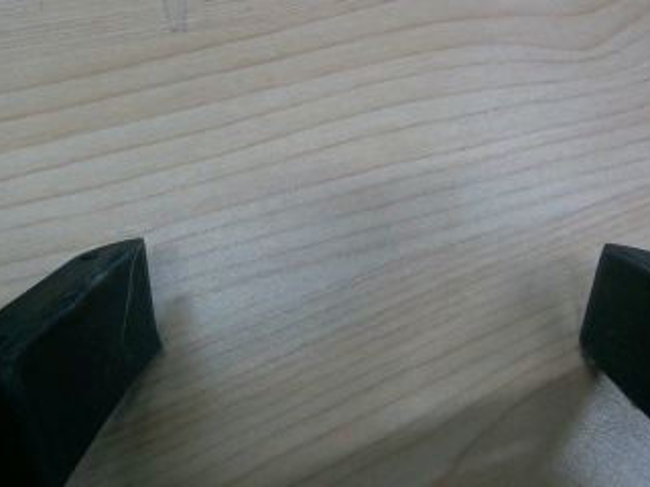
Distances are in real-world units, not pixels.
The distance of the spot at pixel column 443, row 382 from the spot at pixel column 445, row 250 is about 3.1 cm.
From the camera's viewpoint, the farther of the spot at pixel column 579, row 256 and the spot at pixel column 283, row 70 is the spot at pixel column 283, row 70.
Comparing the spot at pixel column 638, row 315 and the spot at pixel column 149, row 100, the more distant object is the spot at pixel column 149, row 100.
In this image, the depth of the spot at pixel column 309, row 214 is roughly 11.0 cm.
